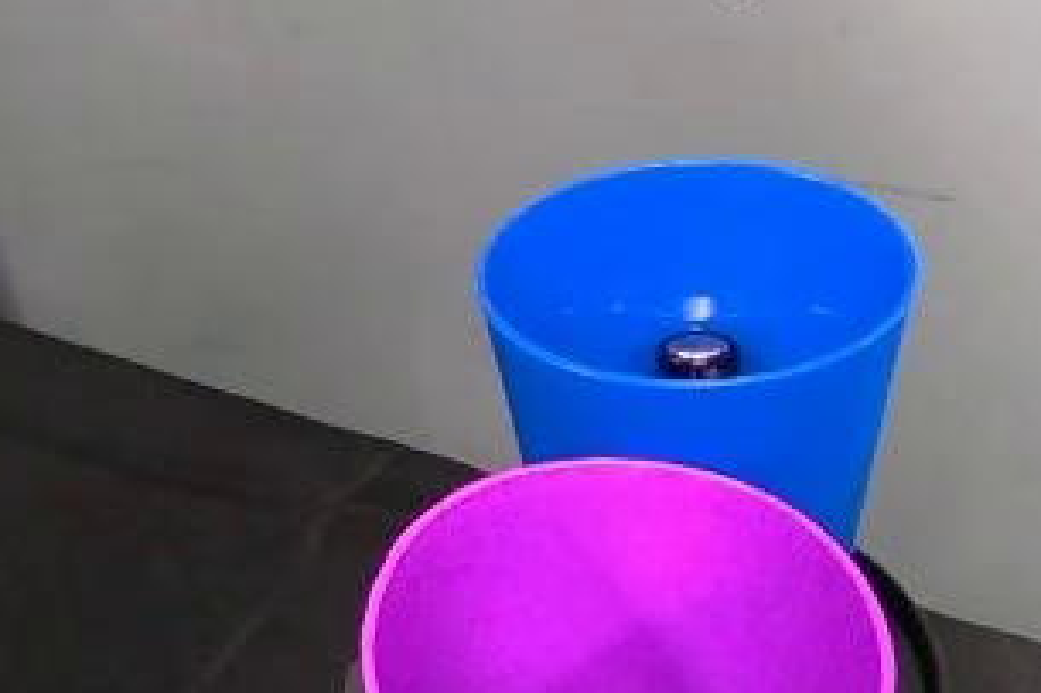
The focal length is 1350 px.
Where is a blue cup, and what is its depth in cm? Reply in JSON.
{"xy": [779, 264], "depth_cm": 22.0}
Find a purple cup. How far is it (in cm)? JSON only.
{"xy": [629, 670], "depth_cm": 15.5}
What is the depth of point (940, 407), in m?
0.695
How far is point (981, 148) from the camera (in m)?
0.607
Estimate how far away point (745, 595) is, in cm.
14.6
